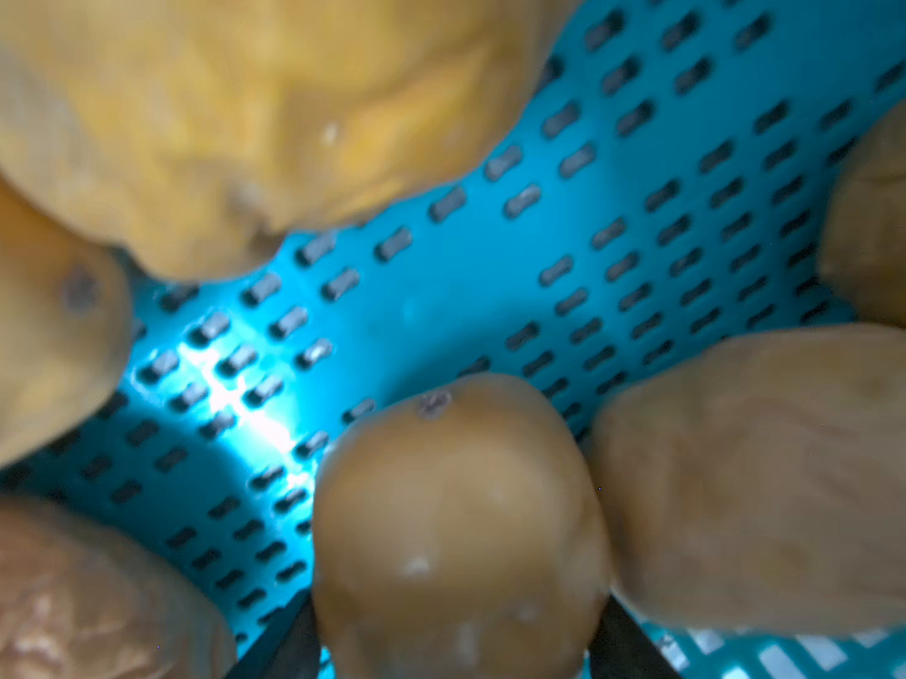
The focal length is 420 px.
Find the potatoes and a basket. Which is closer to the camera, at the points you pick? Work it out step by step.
Potatoes: at (462, 548), depth ≈ 7.0 cm
Basket: at (250, 399), depth ≈ 10.0 cm
Comparison: 7.0 < 10.0
Closer: potatoes
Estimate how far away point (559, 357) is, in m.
0.11
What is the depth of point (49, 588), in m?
0.07
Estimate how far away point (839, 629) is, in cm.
7.6
